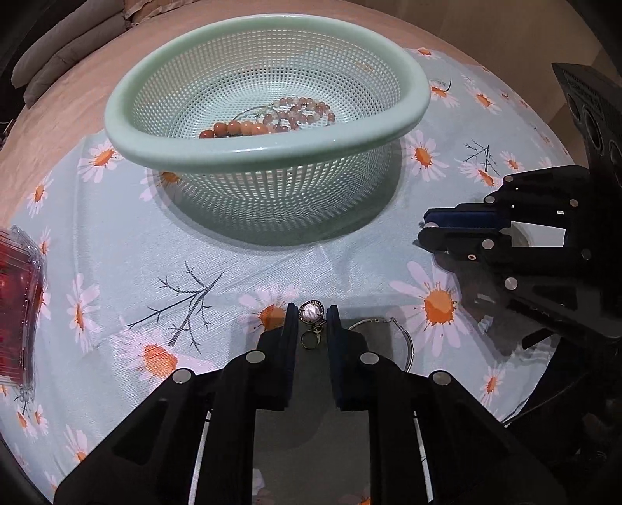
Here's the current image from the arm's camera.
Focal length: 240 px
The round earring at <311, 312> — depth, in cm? 12.6 centimeters
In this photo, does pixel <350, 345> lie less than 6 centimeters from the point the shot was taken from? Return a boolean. false
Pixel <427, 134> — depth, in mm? 193 millimeters
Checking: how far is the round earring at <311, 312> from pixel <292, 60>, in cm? 23.6 centimeters
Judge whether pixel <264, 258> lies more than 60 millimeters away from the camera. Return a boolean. true
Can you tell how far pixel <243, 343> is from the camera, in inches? 4.8 inches
